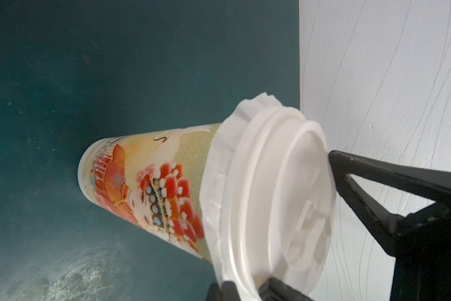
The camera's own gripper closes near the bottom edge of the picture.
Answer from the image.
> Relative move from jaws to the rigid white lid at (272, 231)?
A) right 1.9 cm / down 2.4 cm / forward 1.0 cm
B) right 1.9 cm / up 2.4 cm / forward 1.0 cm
B)
